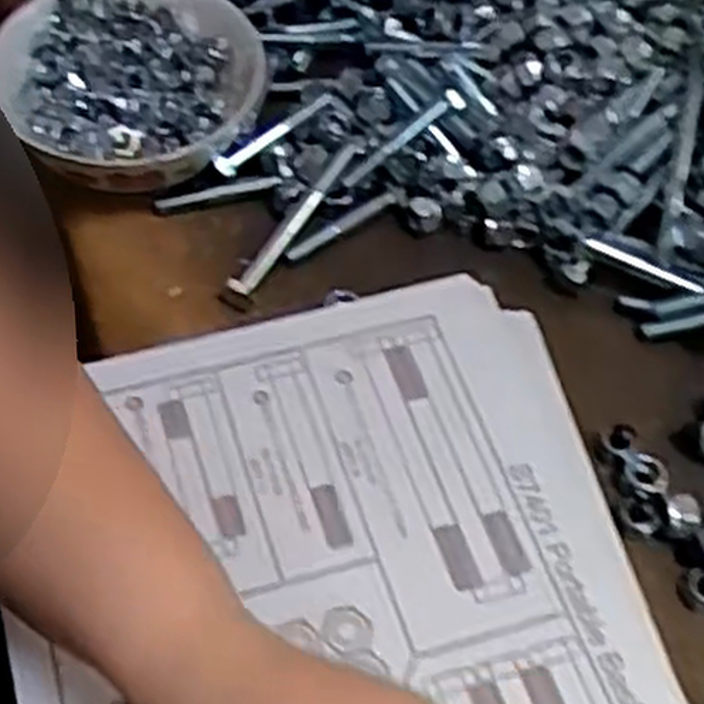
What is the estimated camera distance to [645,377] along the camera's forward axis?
51.4cm

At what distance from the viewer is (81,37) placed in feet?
1.799

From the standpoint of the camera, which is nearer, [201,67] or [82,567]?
[82,567]

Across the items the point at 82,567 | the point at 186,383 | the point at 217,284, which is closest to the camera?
the point at 82,567

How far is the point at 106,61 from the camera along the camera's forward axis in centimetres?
54.3

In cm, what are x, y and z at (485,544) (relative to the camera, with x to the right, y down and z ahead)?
(5.2, 7.5, 42.8)

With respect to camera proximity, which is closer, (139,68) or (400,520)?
(400,520)

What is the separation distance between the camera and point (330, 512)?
1.407 feet

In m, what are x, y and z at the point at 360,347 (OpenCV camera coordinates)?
(0.004, -0.002, 0.475)

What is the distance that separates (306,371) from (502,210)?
5.61 inches

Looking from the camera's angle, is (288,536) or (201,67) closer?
(288,536)

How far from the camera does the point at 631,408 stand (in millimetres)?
500

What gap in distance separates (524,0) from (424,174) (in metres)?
0.109

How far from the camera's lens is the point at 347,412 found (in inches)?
17.91

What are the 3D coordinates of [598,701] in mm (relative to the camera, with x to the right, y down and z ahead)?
(89, 126, 396)

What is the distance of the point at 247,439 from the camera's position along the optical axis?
44.4 centimetres

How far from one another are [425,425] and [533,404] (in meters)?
0.052

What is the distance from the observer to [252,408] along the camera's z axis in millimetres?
452

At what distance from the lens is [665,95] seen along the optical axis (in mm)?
563

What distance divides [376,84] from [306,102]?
3.8cm

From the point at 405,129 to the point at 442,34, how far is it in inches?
2.47

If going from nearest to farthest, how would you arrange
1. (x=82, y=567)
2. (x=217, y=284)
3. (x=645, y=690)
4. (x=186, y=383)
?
(x=82, y=567) → (x=645, y=690) → (x=186, y=383) → (x=217, y=284)

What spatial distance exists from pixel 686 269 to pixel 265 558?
255mm
